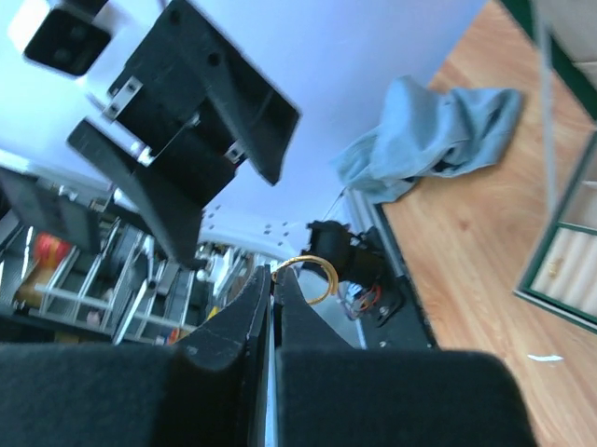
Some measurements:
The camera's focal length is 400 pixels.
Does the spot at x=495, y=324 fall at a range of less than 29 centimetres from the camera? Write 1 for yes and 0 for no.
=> 0
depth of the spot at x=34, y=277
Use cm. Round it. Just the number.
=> 411
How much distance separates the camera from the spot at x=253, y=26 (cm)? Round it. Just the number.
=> 73
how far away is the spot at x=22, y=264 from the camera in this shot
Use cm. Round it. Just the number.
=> 411
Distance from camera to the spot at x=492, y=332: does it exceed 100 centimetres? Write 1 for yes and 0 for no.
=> 0
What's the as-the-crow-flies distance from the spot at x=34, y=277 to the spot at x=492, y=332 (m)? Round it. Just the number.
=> 4.74
